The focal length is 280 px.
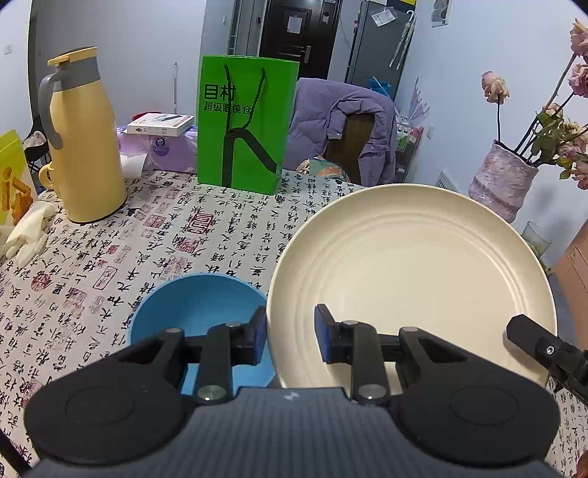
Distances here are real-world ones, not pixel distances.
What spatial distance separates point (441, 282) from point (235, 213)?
0.402m

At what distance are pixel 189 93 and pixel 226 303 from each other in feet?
9.109

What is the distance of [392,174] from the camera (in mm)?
1217

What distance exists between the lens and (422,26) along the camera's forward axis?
1.756 m

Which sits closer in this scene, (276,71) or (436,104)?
(276,71)

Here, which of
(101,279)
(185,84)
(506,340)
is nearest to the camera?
(506,340)

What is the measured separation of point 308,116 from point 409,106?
1566 millimetres

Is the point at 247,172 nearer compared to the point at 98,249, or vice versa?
the point at 98,249

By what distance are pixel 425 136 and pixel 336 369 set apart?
6.680 ft

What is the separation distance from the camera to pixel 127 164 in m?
0.523

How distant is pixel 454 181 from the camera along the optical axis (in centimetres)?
130.4

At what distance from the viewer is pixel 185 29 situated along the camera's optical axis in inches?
74.74

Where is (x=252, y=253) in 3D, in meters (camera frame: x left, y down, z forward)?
(0.064, 0.013, 0.433)

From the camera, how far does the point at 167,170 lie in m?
0.591

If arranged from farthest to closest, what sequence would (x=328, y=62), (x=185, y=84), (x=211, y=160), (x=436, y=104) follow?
(x=328, y=62)
(x=185, y=84)
(x=436, y=104)
(x=211, y=160)

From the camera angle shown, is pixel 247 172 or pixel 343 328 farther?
pixel 247 172

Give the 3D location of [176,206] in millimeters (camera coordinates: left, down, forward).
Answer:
(225, -75, 497)

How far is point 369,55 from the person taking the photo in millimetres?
2324

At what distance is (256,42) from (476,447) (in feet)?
16.479

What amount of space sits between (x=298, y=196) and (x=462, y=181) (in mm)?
1118

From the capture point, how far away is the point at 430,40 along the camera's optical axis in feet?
5.333

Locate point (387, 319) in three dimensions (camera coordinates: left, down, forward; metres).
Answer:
(-0.062, 0.048, 0.168)

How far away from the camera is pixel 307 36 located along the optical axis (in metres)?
3.606
